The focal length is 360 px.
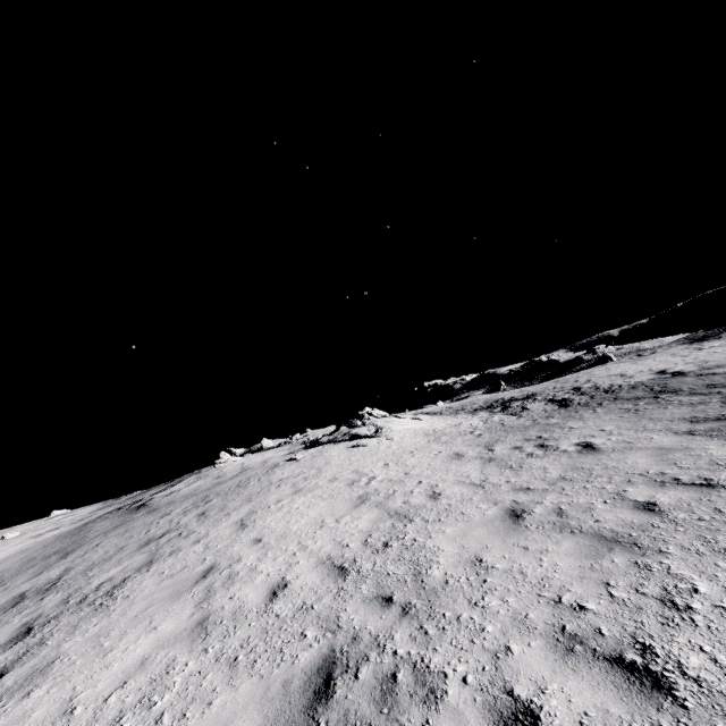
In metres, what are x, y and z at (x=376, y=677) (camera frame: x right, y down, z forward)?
(0.13, 3.13, 3.61)

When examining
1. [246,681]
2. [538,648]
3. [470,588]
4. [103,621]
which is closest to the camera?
[538,648]

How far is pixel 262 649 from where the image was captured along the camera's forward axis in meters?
4.52

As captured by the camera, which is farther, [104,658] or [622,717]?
[104,658]

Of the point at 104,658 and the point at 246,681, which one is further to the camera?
the point at 104,658

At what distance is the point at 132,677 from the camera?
455cm

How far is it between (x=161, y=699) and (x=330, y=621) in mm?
2004

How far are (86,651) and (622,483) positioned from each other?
9029 mm

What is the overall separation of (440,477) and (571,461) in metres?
3.22

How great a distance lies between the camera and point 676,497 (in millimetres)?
5473

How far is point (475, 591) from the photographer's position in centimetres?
451

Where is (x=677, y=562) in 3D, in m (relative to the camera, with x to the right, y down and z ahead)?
(3.54, 2.24, 4.08)

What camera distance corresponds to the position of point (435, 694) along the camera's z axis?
323 centimetres

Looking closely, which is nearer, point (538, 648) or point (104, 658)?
point (538, 648)

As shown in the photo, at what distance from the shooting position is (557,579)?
4336 millimetres

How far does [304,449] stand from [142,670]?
1605 cm

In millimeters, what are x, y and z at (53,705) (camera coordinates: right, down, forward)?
(-3719, 4115, 4367)

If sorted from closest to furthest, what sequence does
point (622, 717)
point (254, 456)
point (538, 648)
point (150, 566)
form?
point (622, 717) → point (538, 648) → point (150, 566) → point (254, 456)

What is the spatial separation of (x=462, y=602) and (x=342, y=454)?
11.1 meters

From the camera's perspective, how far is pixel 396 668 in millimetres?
3646

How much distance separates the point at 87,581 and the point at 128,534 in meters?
3.08

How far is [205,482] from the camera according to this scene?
16.5 metres

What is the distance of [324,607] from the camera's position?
200 inches
